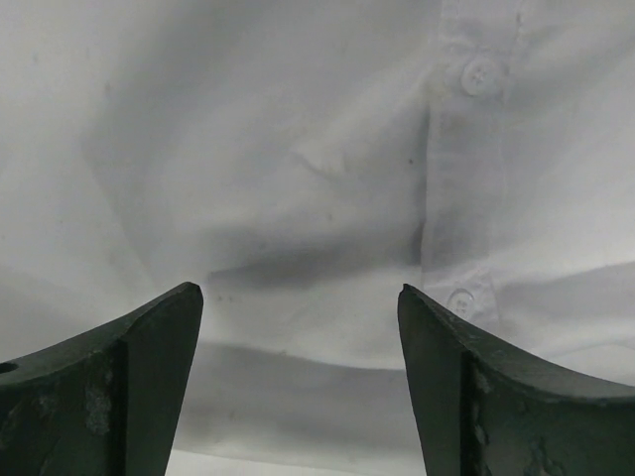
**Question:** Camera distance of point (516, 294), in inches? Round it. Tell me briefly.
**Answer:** The range from the camera to point (516, 294) is 7 inches.

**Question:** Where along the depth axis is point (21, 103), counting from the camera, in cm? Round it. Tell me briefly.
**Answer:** The distance from the camera to point (21, 103) is 12 centimeters.

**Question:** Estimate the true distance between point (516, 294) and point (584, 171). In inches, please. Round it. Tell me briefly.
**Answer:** distance from point (516, 294) to point (584, 171) is roughly 2 inches

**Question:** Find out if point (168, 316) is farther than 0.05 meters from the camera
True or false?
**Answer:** True.

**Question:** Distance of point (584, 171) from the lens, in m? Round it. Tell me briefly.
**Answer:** Measured from the camera, point (584, 171) is 0.15 meters away.

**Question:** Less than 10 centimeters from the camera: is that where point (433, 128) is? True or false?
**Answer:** False.

